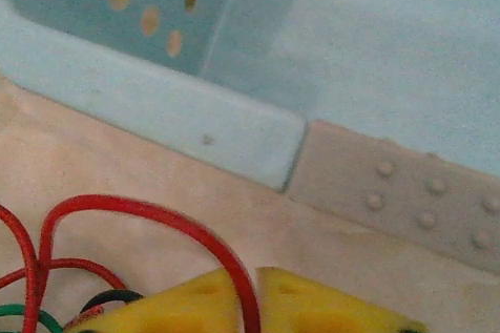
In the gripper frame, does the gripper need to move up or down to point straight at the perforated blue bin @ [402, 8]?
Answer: up
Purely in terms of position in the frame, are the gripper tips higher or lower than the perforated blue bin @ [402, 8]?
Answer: lower
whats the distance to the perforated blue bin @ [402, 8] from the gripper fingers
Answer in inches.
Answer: 4.0
